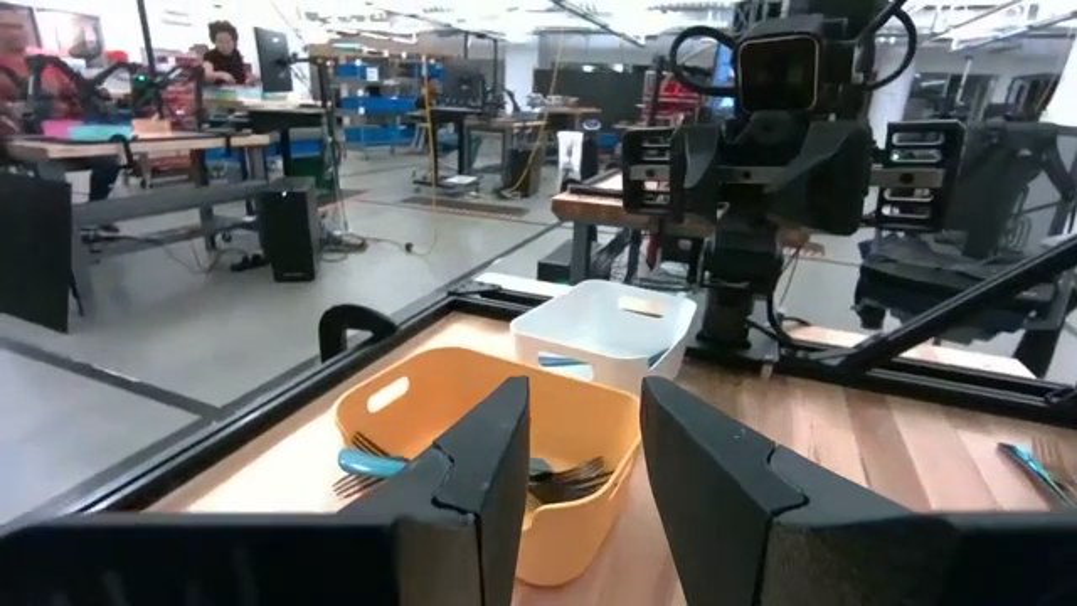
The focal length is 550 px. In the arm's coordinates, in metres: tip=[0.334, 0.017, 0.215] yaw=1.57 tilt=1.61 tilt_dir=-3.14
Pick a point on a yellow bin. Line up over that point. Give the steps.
Yellow bin: pixel (406, 404)
Spot straight below the gripper: below the image
Offset right in the image ≈ -0.115 m
Offset up in the image ≈ 0.306 m
Image right, in the arm's axes = (cos(yaw), sin(yaw)) = (cos(1.57), sin(1.57)) = (0.001, 1.000)
Image up, in the arm's axes = (-sin(yaw), cos(yaw)) = (-1.000, 0.001)
Move = offset right × image right + offset up × image up = -0.115 × (0.001, 1.000) + 0.306 × (-1.000, 0.001) = (-0.306, -0.115) m
New position = tip + move = (0.334, 0.017) + (-0.306, -0.115) = (0.028, -0.098) m
Length of the move = √((-0.306)² + (-0.115)²) = 0.327 m
Lined up before the move (within 0.02 m)? 0.327 ≥ 0.02, so no
